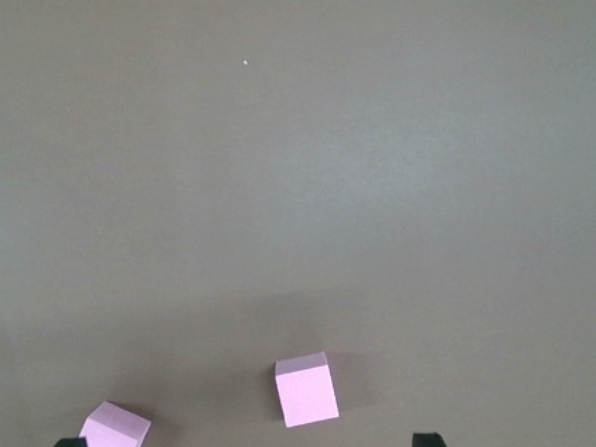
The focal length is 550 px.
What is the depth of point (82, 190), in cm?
66.1
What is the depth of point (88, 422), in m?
0.611
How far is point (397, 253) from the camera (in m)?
0.658
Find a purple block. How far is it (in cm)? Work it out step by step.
Pixel: (305, 385)
Endpoints: (298, 356), (312, 421)
Span in the image = sqrt((312 - 298)^2 + (421 - 356)^2) = 66 px
Actual span ≈ 7.4 cm
Depth = focal length * actual span / span in the image = 550 * 7.4 / 66 = 61.7 cm
